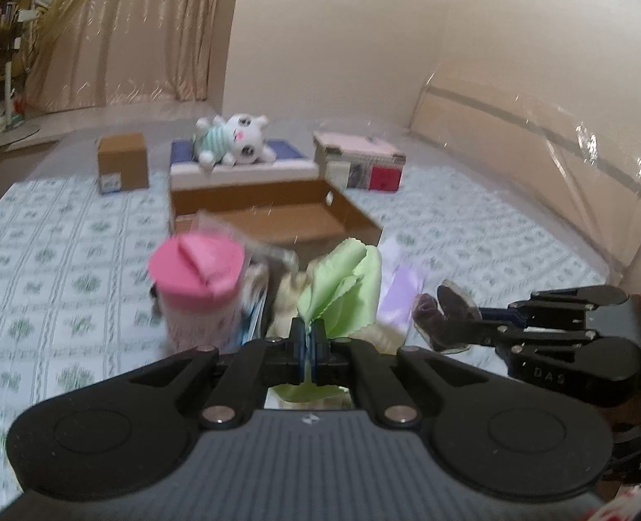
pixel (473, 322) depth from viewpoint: 213 millimetres
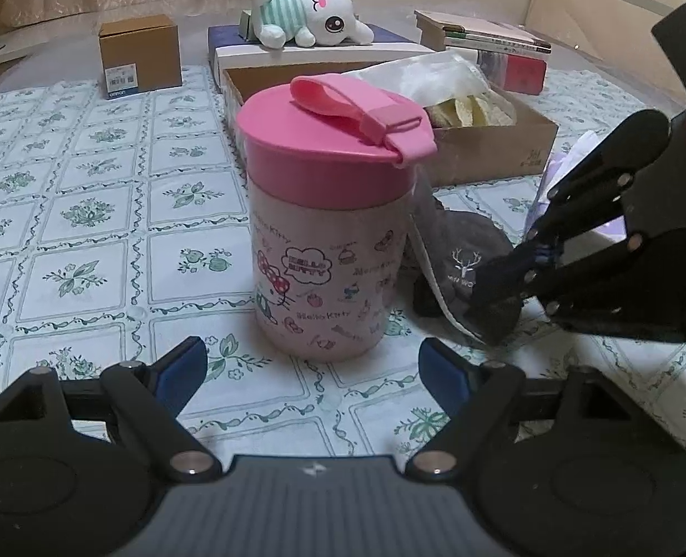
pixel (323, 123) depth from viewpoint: 164 millimetres
